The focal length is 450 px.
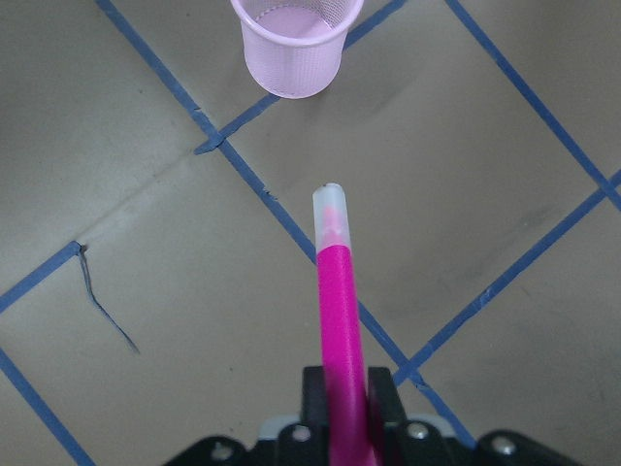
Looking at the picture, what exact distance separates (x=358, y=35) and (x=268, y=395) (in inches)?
12.33

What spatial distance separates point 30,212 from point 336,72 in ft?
0.897

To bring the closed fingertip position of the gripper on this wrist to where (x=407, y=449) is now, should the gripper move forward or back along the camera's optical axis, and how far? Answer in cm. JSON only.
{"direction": "back", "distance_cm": 5.4}

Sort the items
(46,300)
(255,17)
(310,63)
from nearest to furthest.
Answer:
(310,63)
(46,300)
(255,17)

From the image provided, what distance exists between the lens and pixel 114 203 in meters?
0.365

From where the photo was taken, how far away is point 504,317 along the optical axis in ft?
1.260

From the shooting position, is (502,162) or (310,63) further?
(502,162)

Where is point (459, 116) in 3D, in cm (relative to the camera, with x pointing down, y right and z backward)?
(-10.1, 12.8, -39.4)

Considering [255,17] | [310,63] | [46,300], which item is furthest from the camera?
[255,17]

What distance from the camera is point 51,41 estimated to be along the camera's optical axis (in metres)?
0.371

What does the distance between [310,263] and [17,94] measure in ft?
0.902

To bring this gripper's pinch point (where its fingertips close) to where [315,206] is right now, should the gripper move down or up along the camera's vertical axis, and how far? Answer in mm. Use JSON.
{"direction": "up", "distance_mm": 70}

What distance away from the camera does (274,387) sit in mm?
364

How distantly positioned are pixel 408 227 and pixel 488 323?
4.16 inches

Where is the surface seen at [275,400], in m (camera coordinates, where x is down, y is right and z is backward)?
(0.135, -0.030, -0.363)

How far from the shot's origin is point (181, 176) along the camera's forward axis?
14.59 inches

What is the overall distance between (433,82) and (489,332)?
0.725 ft

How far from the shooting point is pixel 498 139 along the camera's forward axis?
0.396 metres

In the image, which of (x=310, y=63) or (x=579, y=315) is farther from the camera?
(x=579, y=315)

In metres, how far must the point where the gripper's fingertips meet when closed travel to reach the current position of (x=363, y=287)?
0.218

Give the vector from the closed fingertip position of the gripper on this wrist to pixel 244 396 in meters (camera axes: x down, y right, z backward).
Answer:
(0.073, -0.067, -0.201)

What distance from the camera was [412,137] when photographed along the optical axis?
0.389m

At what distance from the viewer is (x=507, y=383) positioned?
14.96 inches

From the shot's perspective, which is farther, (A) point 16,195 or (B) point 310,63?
(A) point 16,195

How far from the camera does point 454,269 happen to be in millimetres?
383

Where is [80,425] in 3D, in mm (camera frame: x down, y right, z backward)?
(150, -181, -350)

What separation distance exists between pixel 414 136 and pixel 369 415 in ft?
0.953
